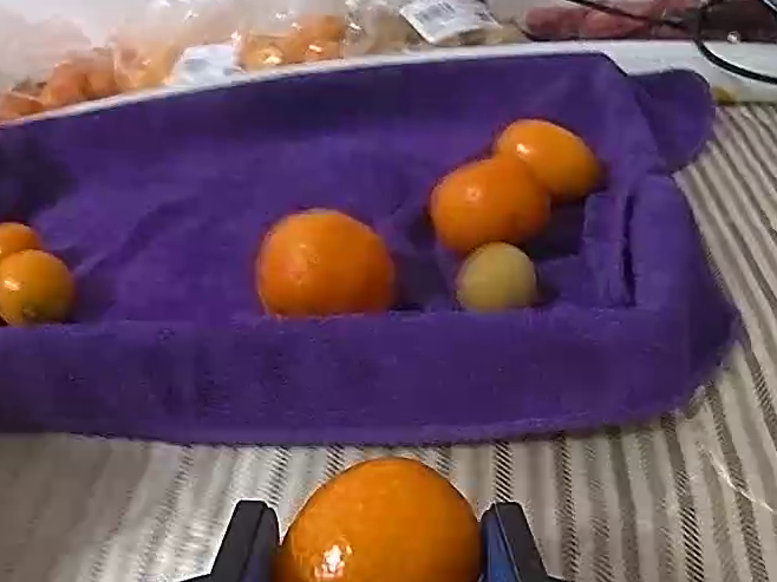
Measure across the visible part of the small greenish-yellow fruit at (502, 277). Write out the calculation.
Real size ≈ 2.4 cm
Edges: (457, 277), (536, 277)
Apparent size = 536 − 457 = 79 px
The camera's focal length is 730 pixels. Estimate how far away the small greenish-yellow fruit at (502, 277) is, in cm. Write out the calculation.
Depth = focal length × real size ÷ apparent size = 730 × 2.4 ÷ 79 = 22.2 cm
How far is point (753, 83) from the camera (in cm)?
32.2
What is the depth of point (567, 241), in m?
0.26
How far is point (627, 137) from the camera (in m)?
0.26
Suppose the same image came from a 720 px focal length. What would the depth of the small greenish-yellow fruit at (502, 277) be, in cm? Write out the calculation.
Depth = focal length × real size ÷ apparent size = 720 × 2.4 ÷ 79 = 21.9 cm
